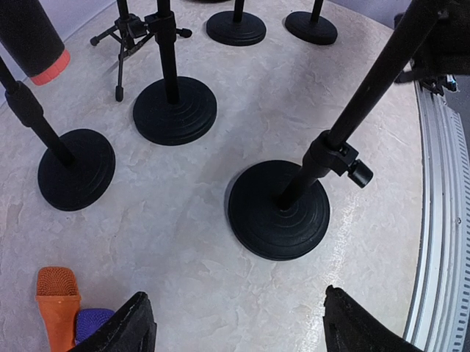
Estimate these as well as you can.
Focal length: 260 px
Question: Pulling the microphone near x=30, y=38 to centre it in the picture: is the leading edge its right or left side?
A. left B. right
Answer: B.

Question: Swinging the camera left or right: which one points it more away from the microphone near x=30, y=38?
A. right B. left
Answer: A.

